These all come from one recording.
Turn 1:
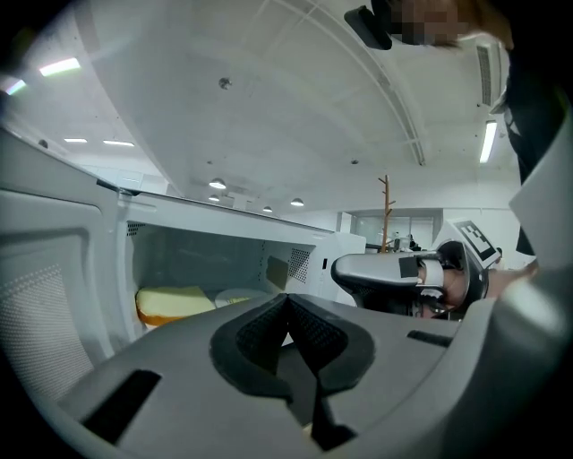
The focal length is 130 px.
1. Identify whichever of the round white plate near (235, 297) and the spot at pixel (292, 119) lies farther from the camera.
The spot at pixel (292, 119) lies farther out.
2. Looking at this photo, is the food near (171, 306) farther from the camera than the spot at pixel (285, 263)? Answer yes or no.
no
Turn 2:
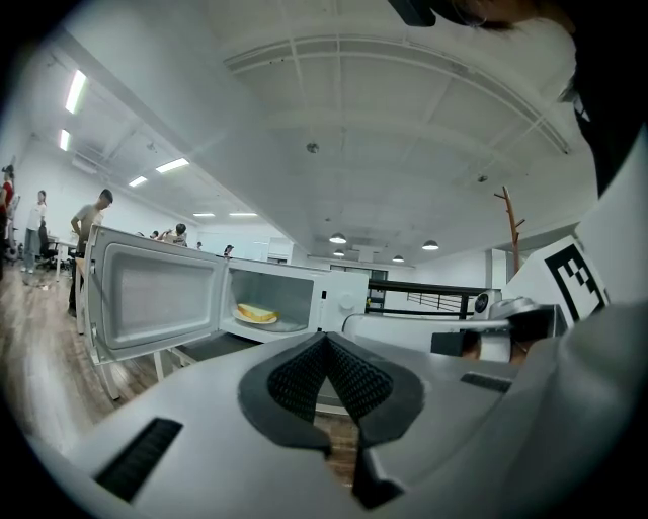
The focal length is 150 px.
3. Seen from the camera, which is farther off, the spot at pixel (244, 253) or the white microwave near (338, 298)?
The spot at pixel (244, 253) is deeper.
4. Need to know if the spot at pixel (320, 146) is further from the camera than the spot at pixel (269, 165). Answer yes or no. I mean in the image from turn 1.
no
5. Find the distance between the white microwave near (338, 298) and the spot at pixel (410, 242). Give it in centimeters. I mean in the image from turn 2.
My estimate is 584 cm.
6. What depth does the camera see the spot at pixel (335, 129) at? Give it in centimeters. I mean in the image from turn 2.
219 cm, roughly.
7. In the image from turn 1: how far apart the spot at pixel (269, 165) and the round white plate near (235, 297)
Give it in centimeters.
Somewhere around 439 cm.
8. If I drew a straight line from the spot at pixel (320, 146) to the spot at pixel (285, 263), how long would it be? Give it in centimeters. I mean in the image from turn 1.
Straight line: 373 cm.
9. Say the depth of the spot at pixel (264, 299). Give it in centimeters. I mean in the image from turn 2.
Maybe 66 cm.
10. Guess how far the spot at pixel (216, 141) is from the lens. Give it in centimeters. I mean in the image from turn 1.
Maybe 300 cm.
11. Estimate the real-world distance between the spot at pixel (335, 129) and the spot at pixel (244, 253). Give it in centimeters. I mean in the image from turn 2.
About 474 cm apart.
